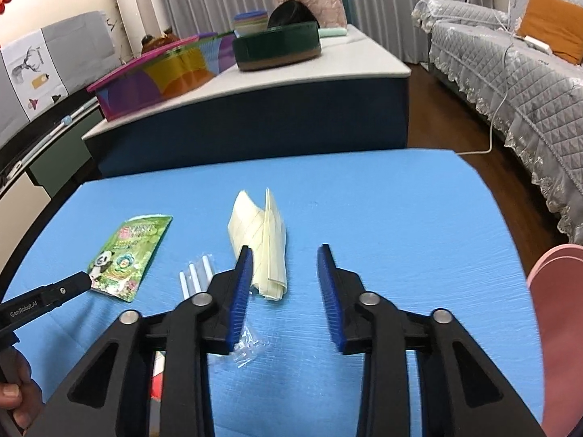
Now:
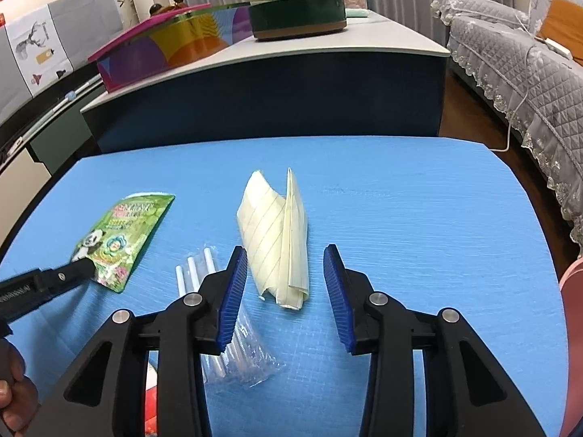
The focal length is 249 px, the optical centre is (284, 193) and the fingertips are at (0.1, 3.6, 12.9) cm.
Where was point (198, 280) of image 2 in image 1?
[199, 282]
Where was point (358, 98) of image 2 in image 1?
[332, 121]
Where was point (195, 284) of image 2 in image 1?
[197, 286]
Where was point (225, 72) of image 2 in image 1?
[214, 103]
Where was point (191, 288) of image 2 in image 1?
[194, 290]
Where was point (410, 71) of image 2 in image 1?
[375, 93]
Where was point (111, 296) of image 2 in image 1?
[121, 304]
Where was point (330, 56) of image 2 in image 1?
[305, 86]
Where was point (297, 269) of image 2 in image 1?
[275, 268]
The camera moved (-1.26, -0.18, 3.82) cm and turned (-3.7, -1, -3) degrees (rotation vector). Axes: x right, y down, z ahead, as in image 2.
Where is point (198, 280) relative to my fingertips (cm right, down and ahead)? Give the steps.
Match in image 1: (199, 282)
Lens distortion: too large to triangulate
Estimated depth ≈ 15.5 cm
Right of the camera ≈ -5.9 cm
Down from the camera ≈ 5.9 cm
From the fingertips = (right, down, depth) - fingertips = (-5.9, 5.9, 15.5) - (0.1, 3.6, 12.9) = (-6.0, 2.3, 2.6) cm
Between the fingers? no
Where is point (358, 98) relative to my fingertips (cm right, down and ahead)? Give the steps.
Match in image 1: (332, 121)
Lens distortion: too large to triangulate
Estimated depth ≈ 23.6 cm
Right of the camera ≈ 7.7 cm
Down from the camera ≈ -9.9 cm
From the fingertips = (right, down, depth) - fingertips = (7.7, -9.9, 23.6) - (0.1, 3.6, 12.9) = (7.6, -13.5, 10.7) cm
Between the fingers? no
